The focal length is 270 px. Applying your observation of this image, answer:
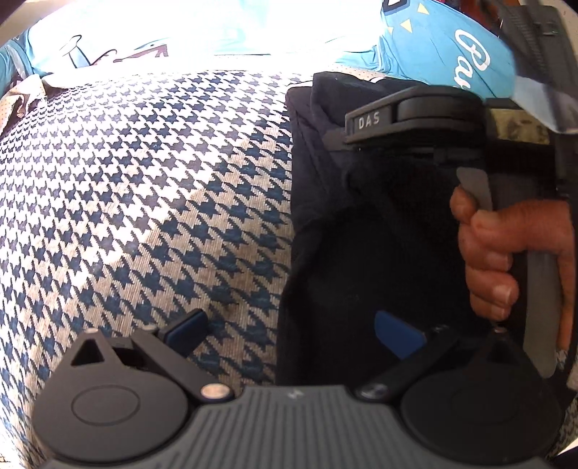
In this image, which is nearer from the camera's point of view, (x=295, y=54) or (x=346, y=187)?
(x=346, y=187)

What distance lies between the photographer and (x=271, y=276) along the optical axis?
0.574 feet

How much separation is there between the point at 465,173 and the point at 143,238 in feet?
0.707

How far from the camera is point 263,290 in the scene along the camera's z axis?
0.555 ft

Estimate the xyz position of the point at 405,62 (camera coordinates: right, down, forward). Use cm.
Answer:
(17.3, -29.1, 31.8)

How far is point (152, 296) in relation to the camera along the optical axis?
0.155m

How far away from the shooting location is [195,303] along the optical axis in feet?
0.518

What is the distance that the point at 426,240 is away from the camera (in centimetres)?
18.6

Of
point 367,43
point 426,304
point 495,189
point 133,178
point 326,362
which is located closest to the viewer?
point 495,189

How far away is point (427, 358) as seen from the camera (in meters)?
0.073

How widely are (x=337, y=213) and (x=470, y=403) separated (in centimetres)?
16.5

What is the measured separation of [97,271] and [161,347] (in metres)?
0.126

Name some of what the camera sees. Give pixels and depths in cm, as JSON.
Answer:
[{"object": "houndstooth bed cover", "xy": [145, 201], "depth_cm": 19.1}]

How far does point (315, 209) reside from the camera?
0.638 ft

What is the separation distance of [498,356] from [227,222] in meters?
0.182

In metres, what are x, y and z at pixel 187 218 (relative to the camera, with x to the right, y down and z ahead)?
(-0.080, -0.023, 0.190)

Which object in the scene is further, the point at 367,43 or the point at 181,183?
the point at 367,43

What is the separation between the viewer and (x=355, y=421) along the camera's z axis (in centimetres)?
5.0
